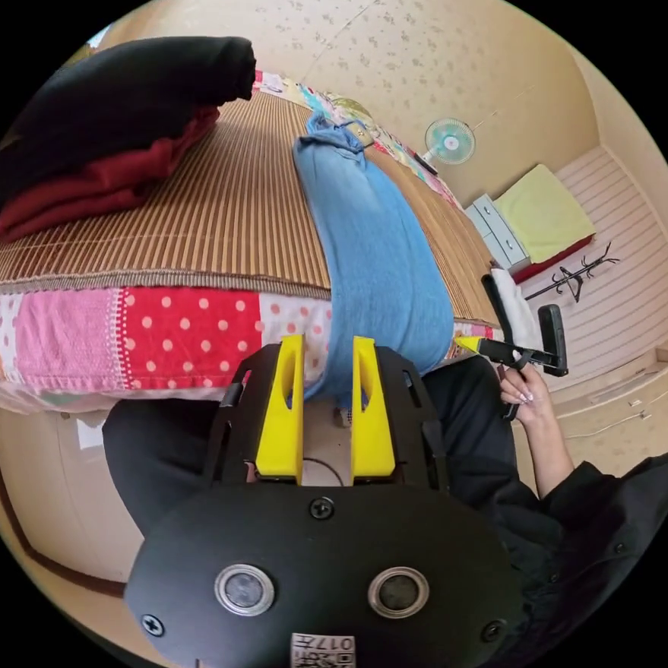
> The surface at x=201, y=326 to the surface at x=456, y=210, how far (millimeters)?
1610 millimeters.
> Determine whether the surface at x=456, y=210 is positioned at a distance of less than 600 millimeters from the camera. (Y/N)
N.
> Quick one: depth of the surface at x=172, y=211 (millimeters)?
190 millimeters.
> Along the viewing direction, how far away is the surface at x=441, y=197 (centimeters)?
110.6 centimeters.
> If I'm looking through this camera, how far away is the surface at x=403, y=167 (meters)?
0.915 meters.
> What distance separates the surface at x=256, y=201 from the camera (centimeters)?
26.2 centimeters.
